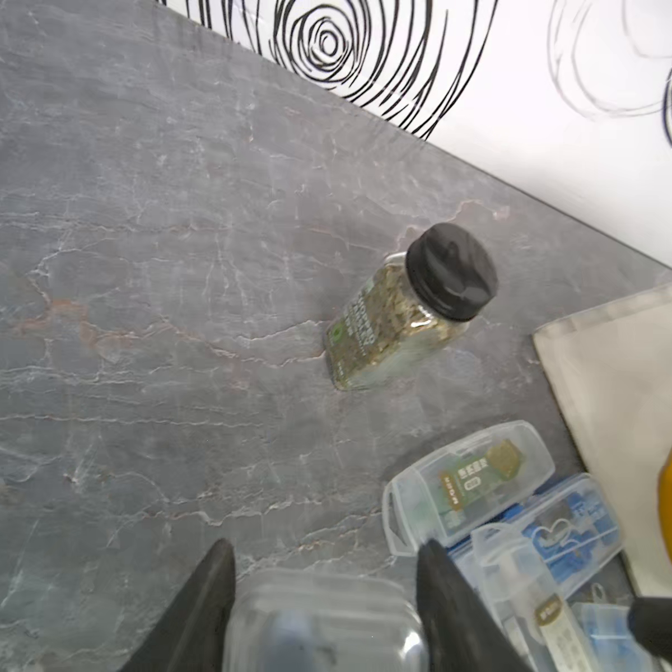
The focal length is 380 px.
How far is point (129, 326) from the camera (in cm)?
20.2
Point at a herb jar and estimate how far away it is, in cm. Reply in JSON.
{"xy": [433, 285], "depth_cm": 15.8}
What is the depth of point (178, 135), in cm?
27.0
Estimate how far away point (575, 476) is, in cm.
28.0
